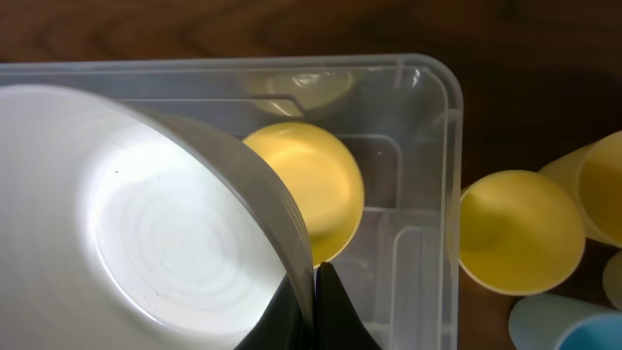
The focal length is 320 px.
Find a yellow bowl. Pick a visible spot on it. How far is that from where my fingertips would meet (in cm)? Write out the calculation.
Where the fingertips would meet: at (307, 289), depth ≈ 9.5 cm
Yellow bowl: at (312, 161), depth ≈ 28.4 cm
Ahead = object depth - fingertip depth = 28.4 - 9.5 = 18.9 cm
Right of the fingertips ≈ 0.4 cm
Down from the fingertips ≈ -4.5 cm
Total distance = √(ahead² + right² + down²) = √(18.9² + 0.4² + (-4.5)²) = 19.4 cm
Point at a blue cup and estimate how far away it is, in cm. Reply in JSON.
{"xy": [558, 322], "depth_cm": 19.5}
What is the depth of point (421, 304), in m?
0.200
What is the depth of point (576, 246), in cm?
18.9
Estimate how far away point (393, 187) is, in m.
0.292
